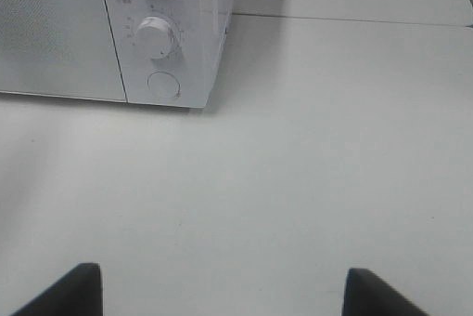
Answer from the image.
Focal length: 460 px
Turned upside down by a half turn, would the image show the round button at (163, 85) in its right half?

yes

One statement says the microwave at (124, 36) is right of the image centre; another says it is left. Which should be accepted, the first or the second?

the second

